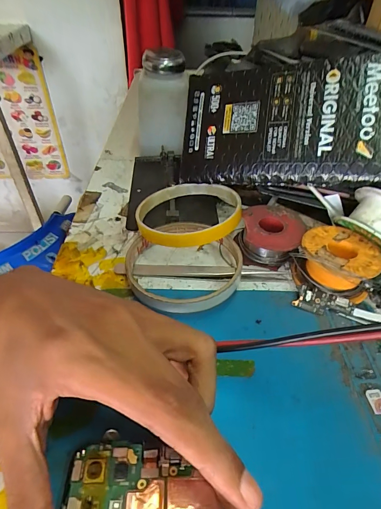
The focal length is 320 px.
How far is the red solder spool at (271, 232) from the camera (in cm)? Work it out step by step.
Opposite edges: (235, 237), (302, 237)
True size ≈ 5.3 cm
Size in the image = 302 - 235 = 67 px
Distance = focal length × true size / size in the image = 320 × 5.3 / 67 = 25.3 cm
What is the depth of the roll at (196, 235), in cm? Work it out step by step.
Opposite edges: (135, 215), (241, 215)
True size ≈ 8.4 cm
Size in the image = 241 - 135 = 106 px
Distance = focal length × true size / size in the image = 320 × 8.4 / 106 = 25.4 cm
